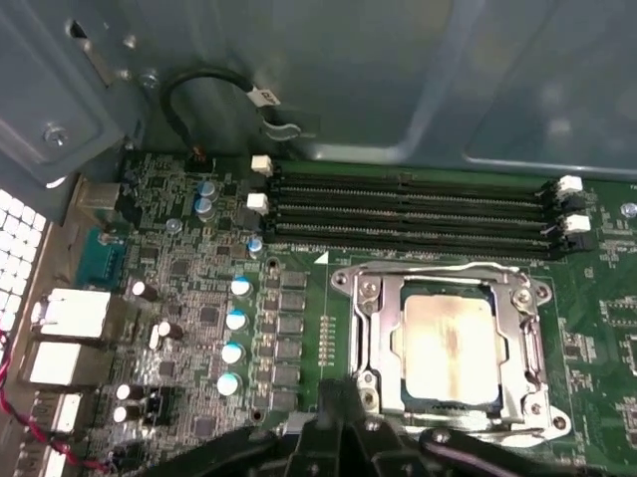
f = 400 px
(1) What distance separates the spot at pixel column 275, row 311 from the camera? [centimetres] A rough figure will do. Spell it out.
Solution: eighteen centimetres
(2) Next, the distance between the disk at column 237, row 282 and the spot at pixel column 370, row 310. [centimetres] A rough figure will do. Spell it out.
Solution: disk not visible
